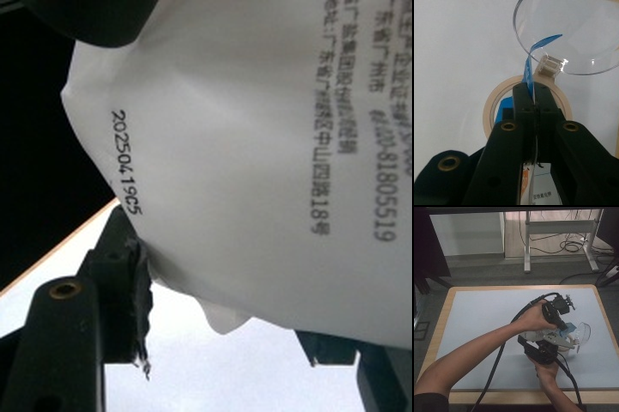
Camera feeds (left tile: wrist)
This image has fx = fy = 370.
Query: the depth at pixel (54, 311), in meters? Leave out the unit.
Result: 0.068
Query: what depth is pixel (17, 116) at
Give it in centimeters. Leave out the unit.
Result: 107.5
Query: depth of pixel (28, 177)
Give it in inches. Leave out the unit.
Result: 42.5
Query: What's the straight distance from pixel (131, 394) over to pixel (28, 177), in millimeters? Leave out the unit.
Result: 999
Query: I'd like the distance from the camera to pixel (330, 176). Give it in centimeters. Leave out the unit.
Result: 6.3
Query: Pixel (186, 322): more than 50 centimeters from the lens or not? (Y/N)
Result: N
